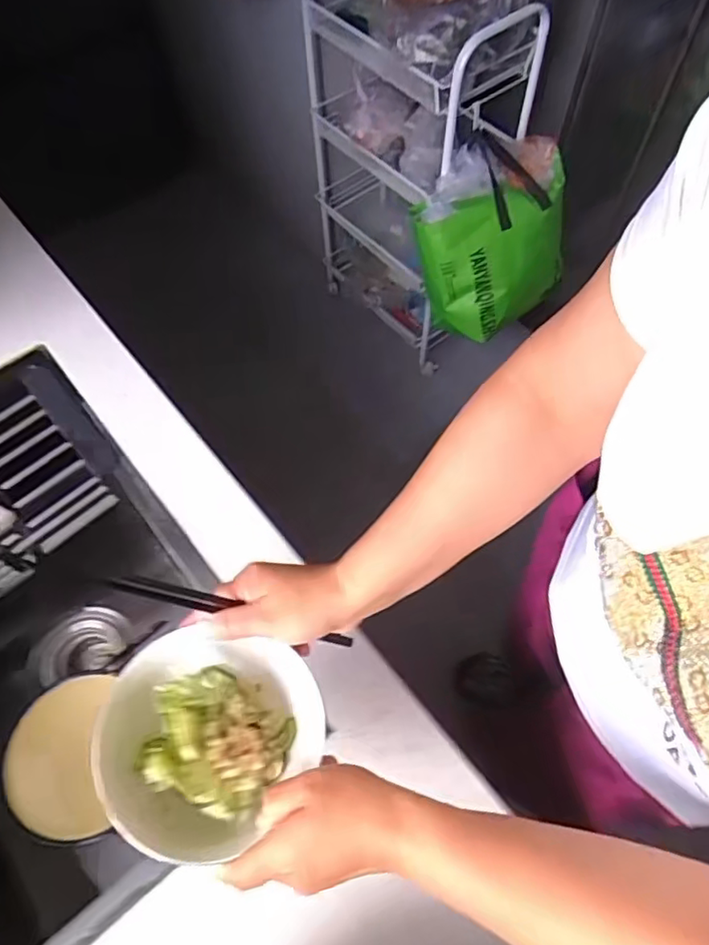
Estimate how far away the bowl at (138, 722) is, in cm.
43.6
